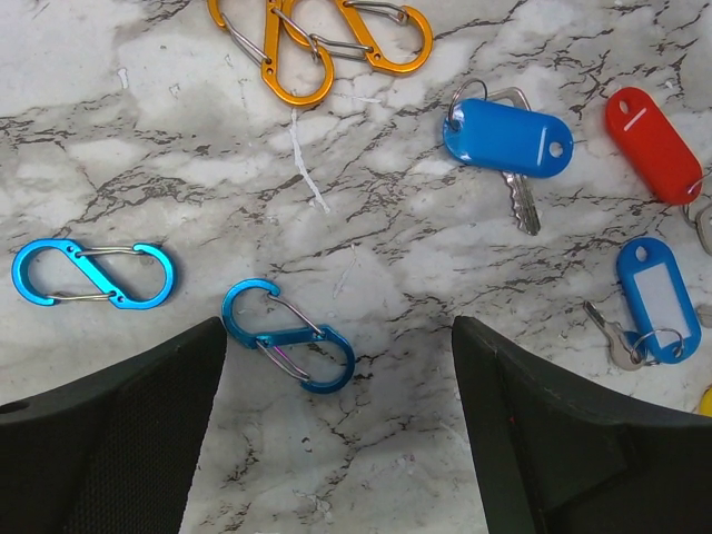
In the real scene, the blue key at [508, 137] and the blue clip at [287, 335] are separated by 0.103 metres, point to point.
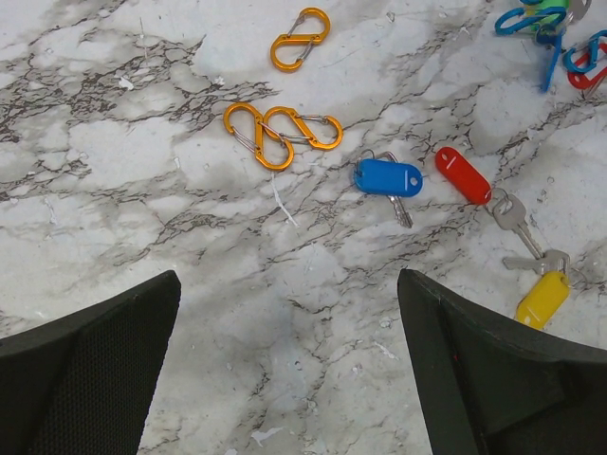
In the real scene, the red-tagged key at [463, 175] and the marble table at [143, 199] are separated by 0.205 metres, point to point.
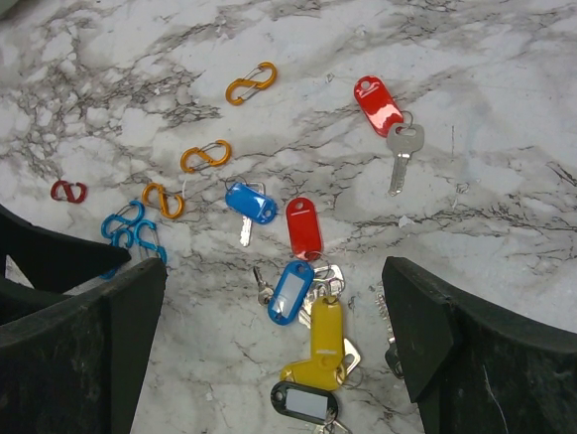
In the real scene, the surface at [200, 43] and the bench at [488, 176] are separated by 0.293 metres, point to point.
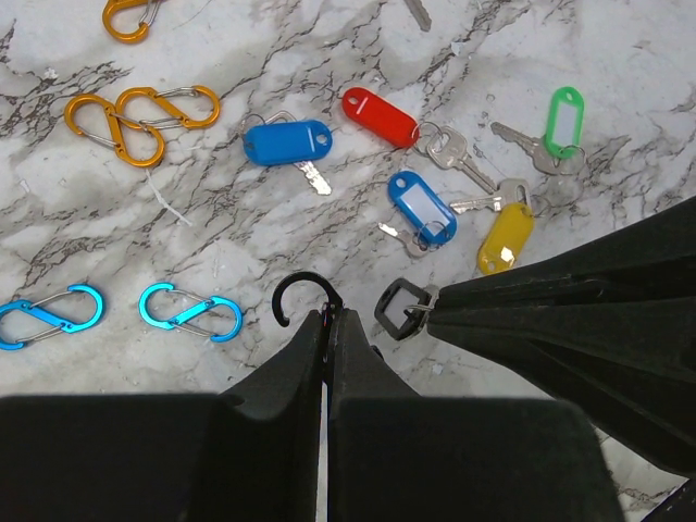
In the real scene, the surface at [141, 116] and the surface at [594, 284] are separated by 0.223 metres, point to point.
